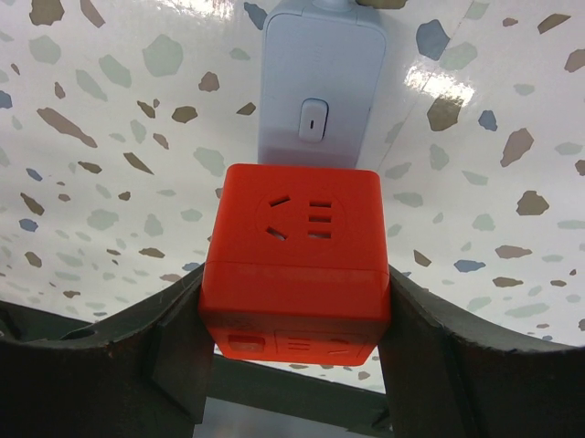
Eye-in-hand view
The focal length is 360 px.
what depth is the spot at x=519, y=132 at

16.4 centimetres from the camera.

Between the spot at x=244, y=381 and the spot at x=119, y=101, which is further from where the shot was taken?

The spot at x=244, y=381 sits farther back.

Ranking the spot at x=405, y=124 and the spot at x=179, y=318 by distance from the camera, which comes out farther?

The spot at x=405, y=124 is the more distant one.

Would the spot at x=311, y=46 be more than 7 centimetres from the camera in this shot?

Yep.

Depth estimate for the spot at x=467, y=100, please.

15.7 centimetres from the camera.

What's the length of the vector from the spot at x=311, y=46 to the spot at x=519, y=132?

Close to 10.8 centimetres.

